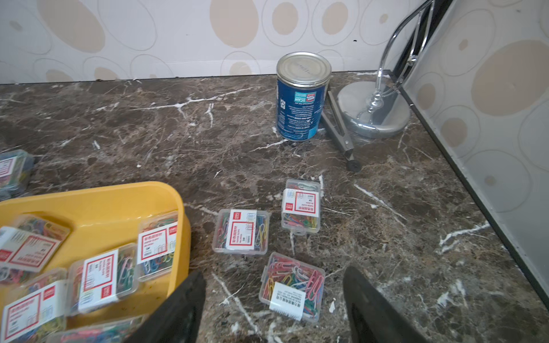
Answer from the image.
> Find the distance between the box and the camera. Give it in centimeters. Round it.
22 centimeters
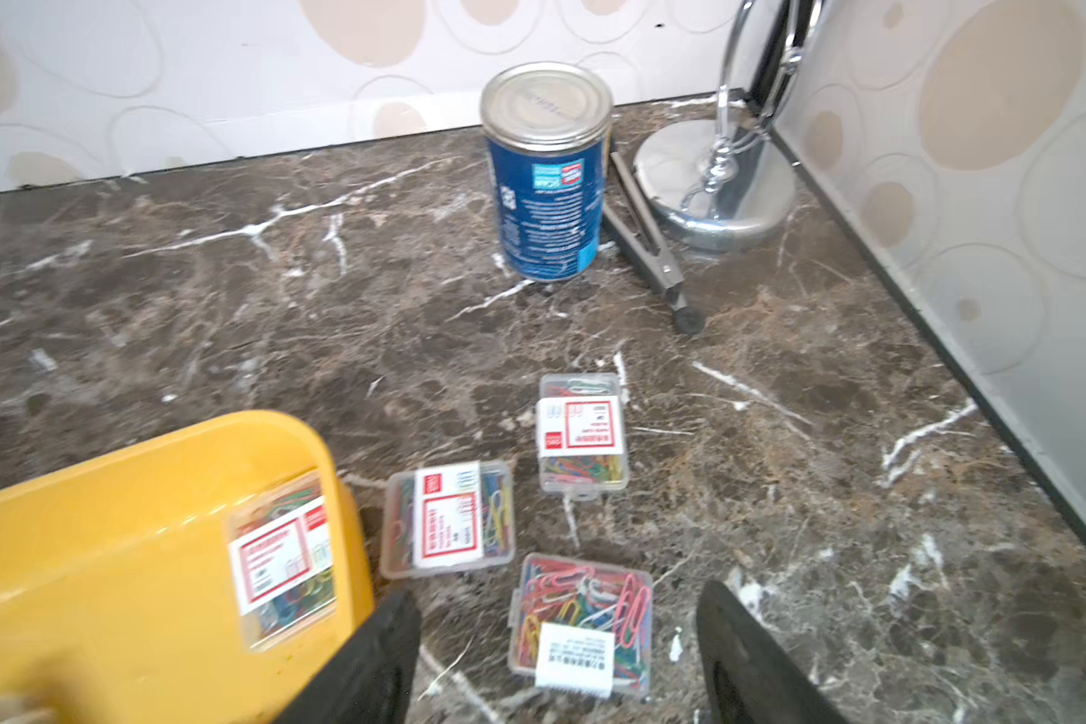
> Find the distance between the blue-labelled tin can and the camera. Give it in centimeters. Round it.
26 centimeters
